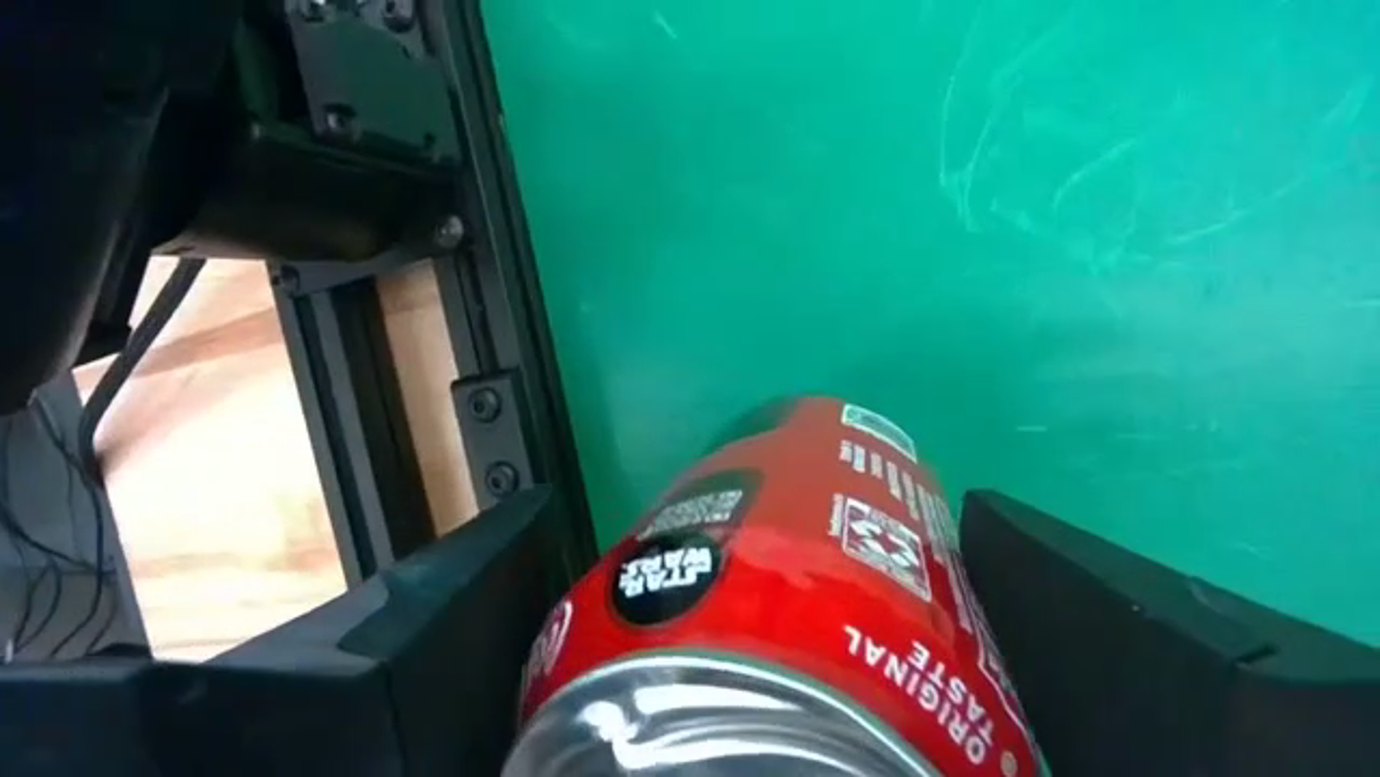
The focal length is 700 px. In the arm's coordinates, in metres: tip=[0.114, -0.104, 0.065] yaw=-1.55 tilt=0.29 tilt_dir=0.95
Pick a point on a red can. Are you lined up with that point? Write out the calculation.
Red can: at (788, 594)
Where the gripper would land: (760, 516)
Gap right in the picture ≈ 0.008 m
Gap up in the picture ≈ 0.005 m (measured parallel to the ground, though from here the point appears below the landing spot)
Picture right, in the arm's axes = (cos(yaw), sin(yaw)) = (cos(-1.55), sin(-1.55)) = (0.021, -1.000)
Picture up, in the arm's axes = (-sin(yaw), cos(yaw)) = (1.000, 0.021)
Move = gap right · picture right + gap up · picture up = 0.008 · (0.021, -1.000) + 0.005 · (1.000, 0.021) = (0.005, -0.008) m
New position = tip + move = (0.114, -0.104) + (0.005, -0.008) = (0.119, -0.112) m
Distance to move = √(0.005² + (-0.008)²) = 0.009 m
Lined up (within 0.02 m)? 0.009 < 0.02, so yes
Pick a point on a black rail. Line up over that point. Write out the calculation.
Black rail: at (507, 370)
Where the gripper would land: (760, 516)
Gap right in the picture ≈ -0.073 m
Gap up in the picture ≈ 0.014 m
Picture right, in the arm's axes = (cos(yaw), sin(yaw)) = (cos(-1.55), sin(-1.55)) = (0.021, -1.000)
Picture up, in the arm's axes = (-sin(yaw), cos(yaw)) = (1.000, 0.021)
Move = gap right · picture right + gap up · picture up = -0.073 · (0.021, -1.000) + 0.014 · (1.000, 0.021) = (0.012, 0.073) m
New position = tip + move = (0.114, -0.104) + (0.012, 0.073) = (0.126, -0.031) m
Distance to move = √(0.012² + 0.073²) = 0.074 m
Already lined up (within 0.02 m)? 0.074 ≥ 0.02, so no
